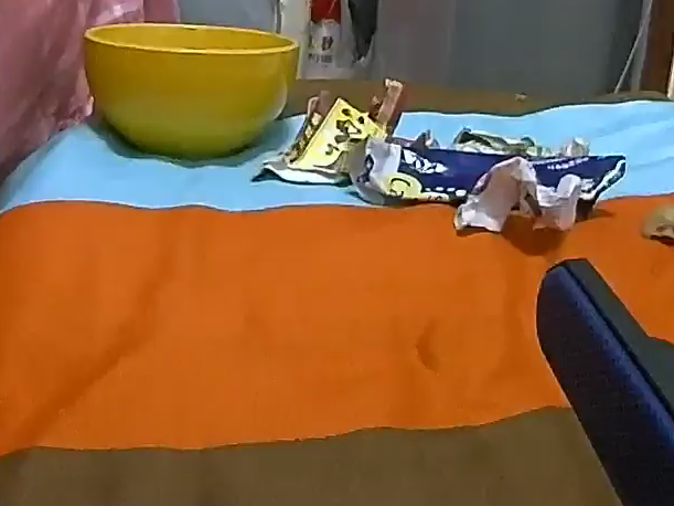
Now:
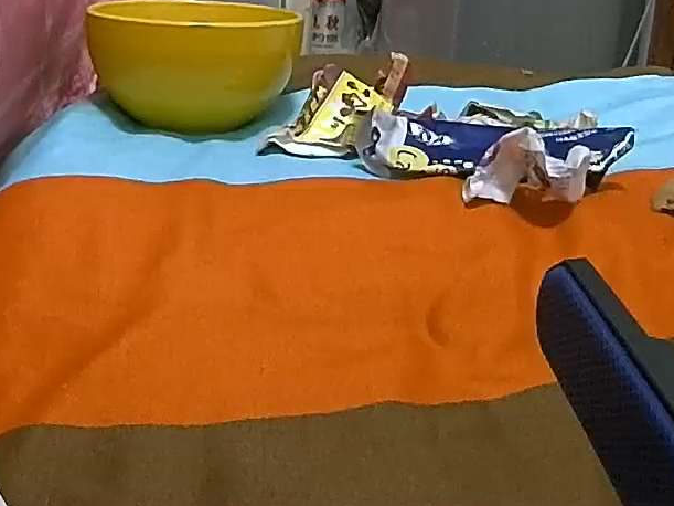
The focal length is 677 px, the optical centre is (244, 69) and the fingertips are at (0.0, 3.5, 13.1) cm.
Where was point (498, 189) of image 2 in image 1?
[490, 217]
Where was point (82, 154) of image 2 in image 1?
[79, 178]
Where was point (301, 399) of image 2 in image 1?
[294, 424]
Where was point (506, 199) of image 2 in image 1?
[498, 227]
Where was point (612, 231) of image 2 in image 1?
[601, 258]
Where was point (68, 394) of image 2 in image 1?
[66, 418]
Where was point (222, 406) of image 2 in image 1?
[216, 430]
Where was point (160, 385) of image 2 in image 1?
[156, 409]
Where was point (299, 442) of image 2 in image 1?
[291, 467]
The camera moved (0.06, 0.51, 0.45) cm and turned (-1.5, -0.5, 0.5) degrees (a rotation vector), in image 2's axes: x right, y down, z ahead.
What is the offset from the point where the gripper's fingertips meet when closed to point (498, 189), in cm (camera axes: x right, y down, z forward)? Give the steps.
Match in image 1: (490, 217)
Lens distortion: too large to triangulate
Depth by eye ≈ 28.8 cm
Right of the camera ≈ 11.5 cm
Down from the camera ≈ 5.4 cm
Offset = (right, down, depth) - fingertips = (11.5, 5.4, 28.8) - (0.0, 3.5, 13.1) = (11.5, 1.9, 15.7) cm
Between the fingers? no
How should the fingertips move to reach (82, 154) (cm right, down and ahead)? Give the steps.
Match in image 1: (79, 178)
Lens distortion: small
Without the rotation = (79, 178) rotated by (1.5, 0.5, -0.5) degrees = (87, 161)
Disparity in y = 161 - 154 = 7 px, too small to triangulate
Depth by eye ≈ 33.2 cm
Right of the camera ≈ -8.2 cm
Down from the camera ≈ 4.3 cm
Offset = (right, down, depth) - fingertips = (-8.2, 4.3, 33.2) - (0.0, 3.5, 13.1) = (-8.2, 0.8, 20.1) cm
Between the fingers? no
